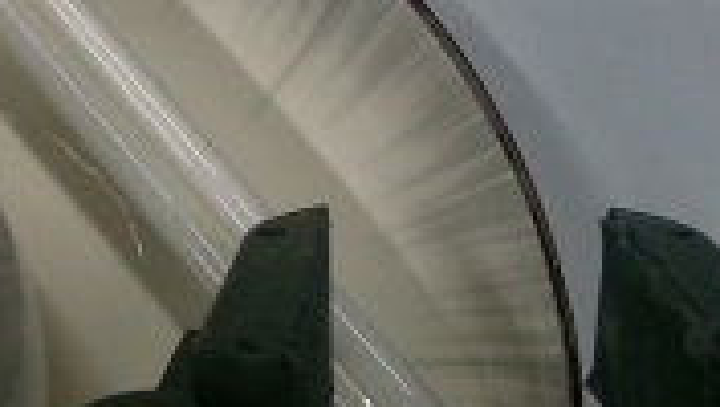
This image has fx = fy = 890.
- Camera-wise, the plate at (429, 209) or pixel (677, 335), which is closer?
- pixel (677, 335)
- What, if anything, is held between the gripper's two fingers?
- Nothing that can be seen
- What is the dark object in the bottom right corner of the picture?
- It is one of the gripper's fingers.
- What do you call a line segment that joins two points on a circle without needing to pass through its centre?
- It is called a chord.
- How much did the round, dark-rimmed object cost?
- Can't tell from the photo
